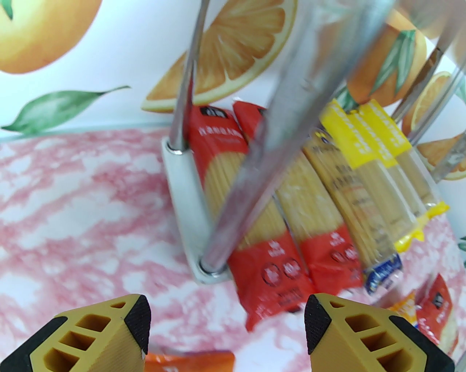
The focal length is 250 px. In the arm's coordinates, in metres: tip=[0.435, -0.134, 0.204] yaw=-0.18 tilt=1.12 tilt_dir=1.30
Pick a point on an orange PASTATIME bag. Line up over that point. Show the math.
Orange PASTATIME bag: pixel (272, 284)
Where the gripper would land: (184, 328)
Offset right in the picture ≈ 0.068 m
Offset up in the picture ≈ 0.032 m
Picture right, in the arm's axes = (cos(yaw), sin(yaw)) = (cos(-0.18), sin(-0.18)) = (0.984, -0.179)
Picture up, in the arm's axes = (-sin(yaw), cos(yaw)) = (0.179, 0.984)
Move = offset right * picture right + offset up * picture up = 0.068 * (0.984, -0.179) + 0.032 * (0.179, 0.984) = (0.073, 0.019) m
Goal = tip + move = (0.435, -0.134) + (0.073, 0.019) = (0.508, -0.115) m
Distance to move = sqrt(0.073^2 + 0.019^2) = 0.075 m
Lined up before the move (within 0.02 m)? 0.075 >= 0.02, so no
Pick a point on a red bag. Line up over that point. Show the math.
Red bag: pixel (330, 256)
Where the gripper would land: (184, 328)
Offset right in the picture ≈ 0.136 m
Offset up in the picture ≈ 0.058 m
Picture right, in the arm's axes = (cos(yaw), sin(yaw)) = (cos(-0.18), sin(-0.18)) = (0.984, -0.179)
Picture up, in the arm's axes = (-sin(yaw), cos(yaw)) = (0.179, 0.984)
Move = offset right * picture right + offset up * picture up = 0.136 * (0.984, -0.179) + 0.058 * (0.179, 0.984) = (0.144, 0.033) m
Goal = tip + move = (0.435, -0.134) + (0.144, 0.033) = (0.579, -0.101) m
Distance to move = sqrt(0.144^2 + 0.033^2) = 0.148 m
Lined up before the move (within 0.02 m)? 0.148 >= 0.02, so no
